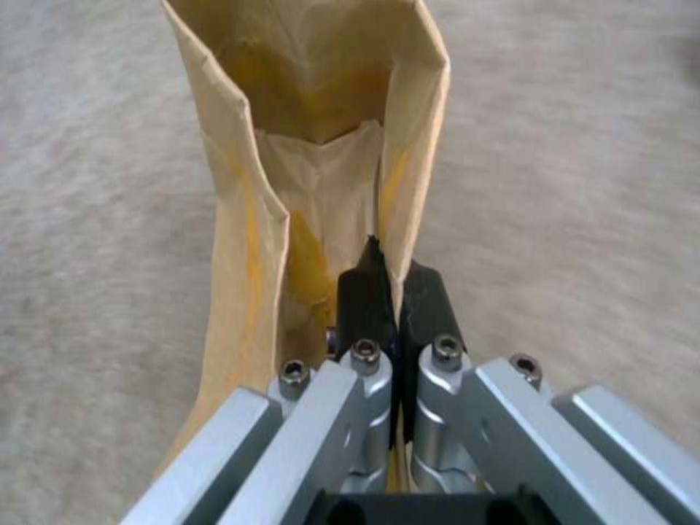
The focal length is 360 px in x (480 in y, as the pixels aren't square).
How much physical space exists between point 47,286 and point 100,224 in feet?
0.12

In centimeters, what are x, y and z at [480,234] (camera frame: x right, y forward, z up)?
(7.8, 21.7, 1.4)

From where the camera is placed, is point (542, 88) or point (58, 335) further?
point (542, 88)

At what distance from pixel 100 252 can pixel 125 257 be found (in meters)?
0.01

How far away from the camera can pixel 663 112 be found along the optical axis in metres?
0.24

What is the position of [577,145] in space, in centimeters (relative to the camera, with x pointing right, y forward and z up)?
(14.6, 23.0, 5.8)

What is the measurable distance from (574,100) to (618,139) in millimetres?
34

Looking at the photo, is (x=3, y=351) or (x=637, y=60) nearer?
(x=3, y=351)

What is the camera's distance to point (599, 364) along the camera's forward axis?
0.21 meters

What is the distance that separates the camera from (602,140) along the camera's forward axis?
23.1 cm

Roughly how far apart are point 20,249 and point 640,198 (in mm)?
376

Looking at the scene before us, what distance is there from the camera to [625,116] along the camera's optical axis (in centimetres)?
23.5

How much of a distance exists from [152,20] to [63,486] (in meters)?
0.21

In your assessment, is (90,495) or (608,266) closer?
(90,495)

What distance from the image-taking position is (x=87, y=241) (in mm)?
206

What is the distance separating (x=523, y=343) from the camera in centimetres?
20.7

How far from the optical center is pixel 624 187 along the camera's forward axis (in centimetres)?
22.6

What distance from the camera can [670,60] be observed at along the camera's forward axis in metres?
0.24

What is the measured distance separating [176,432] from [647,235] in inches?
11.52

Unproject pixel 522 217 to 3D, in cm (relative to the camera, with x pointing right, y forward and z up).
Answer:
(10.6, 22.0, 2.2)

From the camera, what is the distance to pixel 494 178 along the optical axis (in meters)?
0.22
